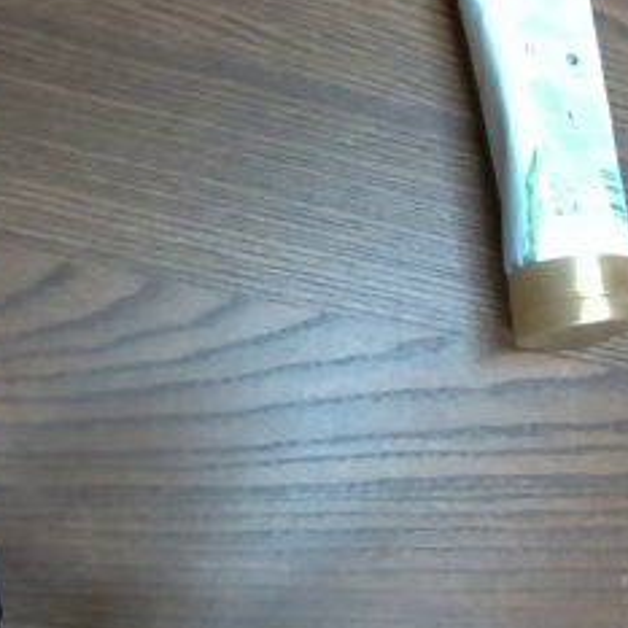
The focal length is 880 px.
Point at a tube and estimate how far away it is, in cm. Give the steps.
Location: (532, 84)
Edges: (479, 96), (601, 73)
Span in pixels = √((601 - 479)² + (96 - 73)²) = 124 px
True span ≈ 4.9 cm
Distance from the camera = focal length × true span / span in pixels = 880 × 4.9 / 124 = 34.8 cm
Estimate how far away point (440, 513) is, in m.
0.328
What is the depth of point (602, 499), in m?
0.346
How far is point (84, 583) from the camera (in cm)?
29.4
